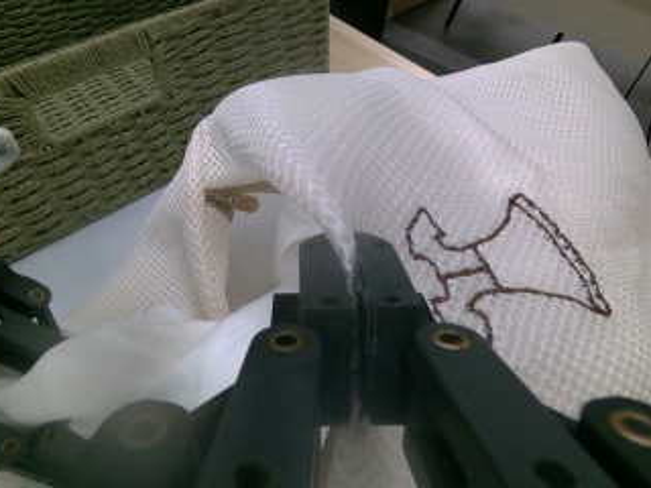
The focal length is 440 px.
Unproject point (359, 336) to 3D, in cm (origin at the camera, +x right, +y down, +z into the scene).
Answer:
(0.6, 1.8, 8.6)

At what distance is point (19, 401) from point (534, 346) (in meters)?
0.16

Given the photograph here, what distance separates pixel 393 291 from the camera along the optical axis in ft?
0.27

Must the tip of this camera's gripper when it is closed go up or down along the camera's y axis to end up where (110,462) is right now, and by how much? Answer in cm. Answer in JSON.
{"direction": "down", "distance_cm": 1.8}

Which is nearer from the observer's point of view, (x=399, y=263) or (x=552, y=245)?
(x=399, y=263)

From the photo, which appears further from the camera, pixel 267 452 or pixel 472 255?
pixel 472 255

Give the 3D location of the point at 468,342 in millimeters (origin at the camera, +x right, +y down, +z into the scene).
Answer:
(23, 16, 73)

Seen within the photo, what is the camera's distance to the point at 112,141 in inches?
11.66

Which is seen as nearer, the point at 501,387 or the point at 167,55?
the point at 501,387

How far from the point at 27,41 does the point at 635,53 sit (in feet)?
4.47

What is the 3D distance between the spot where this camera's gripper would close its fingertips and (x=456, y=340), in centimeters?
4.3

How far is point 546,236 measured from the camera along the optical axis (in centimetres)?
16.5

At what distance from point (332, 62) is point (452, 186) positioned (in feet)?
1.19

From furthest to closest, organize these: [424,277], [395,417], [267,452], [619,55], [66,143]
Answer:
[619,55], [66,143], [424,277], [395,417], [267,452]

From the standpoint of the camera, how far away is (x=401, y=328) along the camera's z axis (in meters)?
0.08

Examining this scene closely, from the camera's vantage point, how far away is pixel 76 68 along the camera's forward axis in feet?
0.83

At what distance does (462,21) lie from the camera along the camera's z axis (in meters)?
1.82

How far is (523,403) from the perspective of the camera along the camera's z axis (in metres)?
0.06

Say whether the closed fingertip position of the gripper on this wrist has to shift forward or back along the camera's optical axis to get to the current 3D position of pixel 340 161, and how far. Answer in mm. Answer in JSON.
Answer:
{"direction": "forward", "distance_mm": 40}

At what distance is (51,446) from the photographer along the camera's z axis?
138 millimetres

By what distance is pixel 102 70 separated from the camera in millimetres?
264

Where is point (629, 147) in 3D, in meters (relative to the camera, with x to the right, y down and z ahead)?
(0.140, -0.044, 0.209)

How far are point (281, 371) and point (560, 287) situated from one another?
4.67 inches

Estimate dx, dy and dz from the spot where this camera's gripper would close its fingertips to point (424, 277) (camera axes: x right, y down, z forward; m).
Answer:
(0.028, 0.004, 0.032)

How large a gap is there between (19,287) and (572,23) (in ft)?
4.91

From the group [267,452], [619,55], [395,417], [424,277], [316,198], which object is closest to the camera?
[267,452]

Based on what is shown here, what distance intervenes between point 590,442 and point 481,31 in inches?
78.78
